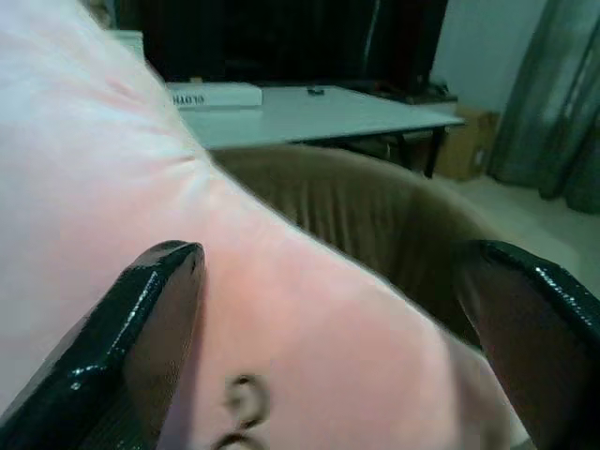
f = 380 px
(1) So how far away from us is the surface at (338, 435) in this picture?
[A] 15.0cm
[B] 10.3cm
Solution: B
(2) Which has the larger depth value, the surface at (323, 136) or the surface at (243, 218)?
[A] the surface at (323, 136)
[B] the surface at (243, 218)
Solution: A
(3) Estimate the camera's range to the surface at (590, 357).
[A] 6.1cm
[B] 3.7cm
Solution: A
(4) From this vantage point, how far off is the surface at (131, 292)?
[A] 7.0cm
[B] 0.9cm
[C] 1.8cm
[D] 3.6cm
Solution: A
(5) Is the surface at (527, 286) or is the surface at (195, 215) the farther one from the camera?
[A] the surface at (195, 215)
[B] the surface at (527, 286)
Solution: A
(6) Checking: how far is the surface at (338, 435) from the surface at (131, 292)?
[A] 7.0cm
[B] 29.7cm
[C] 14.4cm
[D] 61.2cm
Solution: A
